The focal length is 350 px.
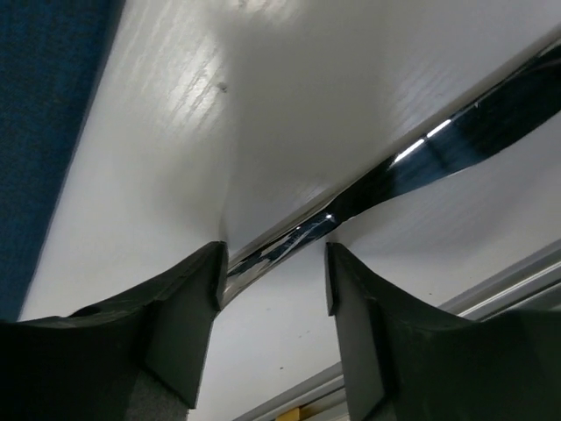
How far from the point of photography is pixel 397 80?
10.5cm

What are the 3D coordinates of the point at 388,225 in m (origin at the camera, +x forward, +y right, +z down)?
(0.139, 0.041, 0.007)

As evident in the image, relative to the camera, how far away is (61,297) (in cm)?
19.6

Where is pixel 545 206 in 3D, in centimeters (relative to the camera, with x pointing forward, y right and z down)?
(12.6, 9.6, 0.0)

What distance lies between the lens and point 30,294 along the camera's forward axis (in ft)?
0.64

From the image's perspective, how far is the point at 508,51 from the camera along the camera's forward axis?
0.318ft

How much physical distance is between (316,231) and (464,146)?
0.06 meters

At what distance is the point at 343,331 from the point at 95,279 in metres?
0.14

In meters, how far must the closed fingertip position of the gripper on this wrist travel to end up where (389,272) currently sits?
0.05

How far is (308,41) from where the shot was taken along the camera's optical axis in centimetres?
10.1

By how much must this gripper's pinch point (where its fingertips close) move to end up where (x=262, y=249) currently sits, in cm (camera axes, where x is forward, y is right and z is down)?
(0.5, -0.6, -0.1)

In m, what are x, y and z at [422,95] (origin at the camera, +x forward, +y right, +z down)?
(0.107, 0.042, -0.035)

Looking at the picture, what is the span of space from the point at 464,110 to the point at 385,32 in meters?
0.04

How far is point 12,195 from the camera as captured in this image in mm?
146

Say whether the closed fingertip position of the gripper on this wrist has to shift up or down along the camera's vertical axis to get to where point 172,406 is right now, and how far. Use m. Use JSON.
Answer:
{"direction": "down", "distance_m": 0.035}

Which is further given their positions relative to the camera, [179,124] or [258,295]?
[258,295]

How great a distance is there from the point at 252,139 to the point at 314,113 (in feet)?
0.08

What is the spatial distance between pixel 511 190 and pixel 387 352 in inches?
3.58

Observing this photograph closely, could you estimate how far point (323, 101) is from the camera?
111 mm

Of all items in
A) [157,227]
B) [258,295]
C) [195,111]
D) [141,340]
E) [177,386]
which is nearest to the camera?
[141,340]

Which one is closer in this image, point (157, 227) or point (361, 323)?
point (361, 323)

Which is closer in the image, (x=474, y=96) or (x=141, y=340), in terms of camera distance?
(x=141, y=340)

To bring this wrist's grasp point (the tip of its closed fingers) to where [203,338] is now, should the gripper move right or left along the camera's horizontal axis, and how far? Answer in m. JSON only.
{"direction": "left", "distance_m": 0.025}

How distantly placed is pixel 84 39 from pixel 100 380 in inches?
3.82

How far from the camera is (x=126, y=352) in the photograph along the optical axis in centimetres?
6.7

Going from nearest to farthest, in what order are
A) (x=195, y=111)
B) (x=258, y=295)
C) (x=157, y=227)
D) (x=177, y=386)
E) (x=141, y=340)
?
(x=141, y=340) < (x=177, y=386) < (x=195, y=111) < (x=157, y=227) < (x=258, y=295)

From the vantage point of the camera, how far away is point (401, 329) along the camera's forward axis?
6.1 centimetres
